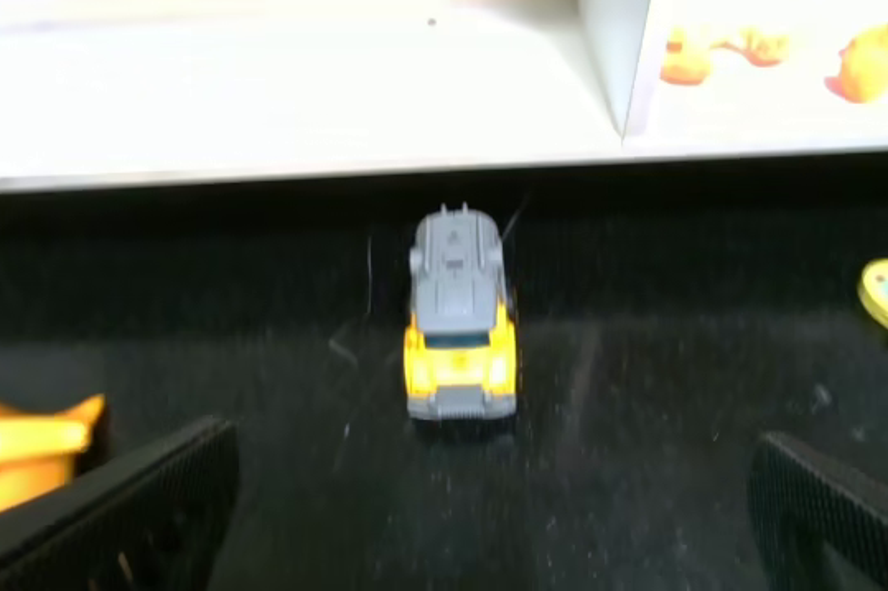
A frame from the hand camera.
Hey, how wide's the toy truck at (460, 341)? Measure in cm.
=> Just about 5.2 centimeters.
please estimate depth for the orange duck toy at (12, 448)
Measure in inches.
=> Somewhere near 8.7 inches.
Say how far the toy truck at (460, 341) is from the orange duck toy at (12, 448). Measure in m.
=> approx 0.196 meters
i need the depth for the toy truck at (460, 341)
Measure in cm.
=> About 26.2 centimeters from the camera.
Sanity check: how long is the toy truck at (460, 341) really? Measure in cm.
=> Around 11.2 centimeters, longest side.
